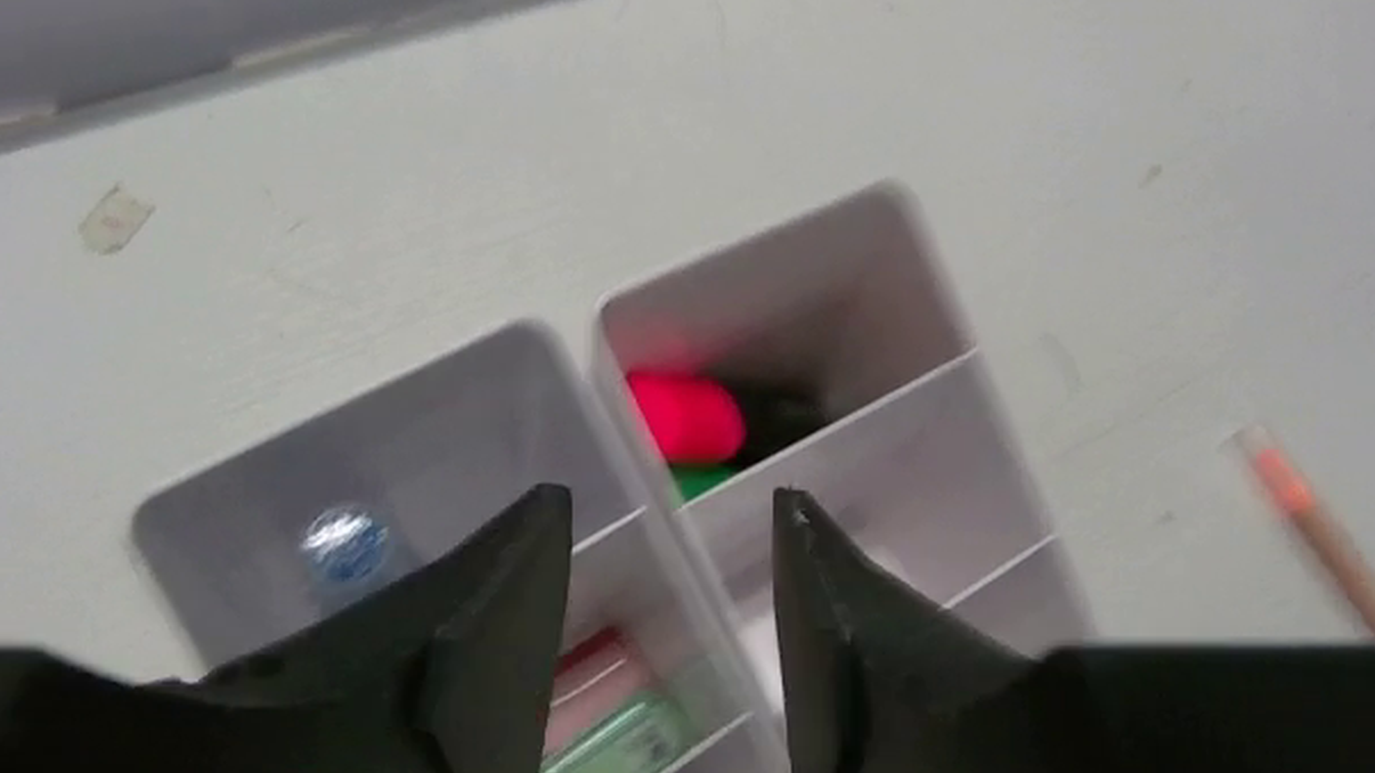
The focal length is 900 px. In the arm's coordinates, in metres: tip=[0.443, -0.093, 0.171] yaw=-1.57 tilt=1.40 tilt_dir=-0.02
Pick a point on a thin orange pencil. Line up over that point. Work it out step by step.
Thin orange pencil: at (1289, 489)
Going straight down, the gripper lands at: (613, 694)
Offset right in the picture ~ 0.275 m
Offset up in the picture ~ 0.094 m
Picture right, in the arm's axes = (cos(yaw), sin(yaw)) = (cos(-1.57), sin(-1.57)) = (0.001, -1.000)
Picture up, in the arm's axes = (-sin(yaw), cos(yaw)) = (1.000, 0.001)
Move = offset right * picture right + offset up * picture up = 0.275 * (0.001, -1.000) + 0.094 * (1.000, 0.001) = (0.094, -0.275) m
Target = tip + move = (0.443, -0.093) + (0.094, -0.275) = (0.537, -0.368) m
Distance to move = sqrt(0.094**2 + (-0.275)**2) = 0.291 m
Lined up before moving (within 0.02 m)? 0.291 >= 0.02, so no
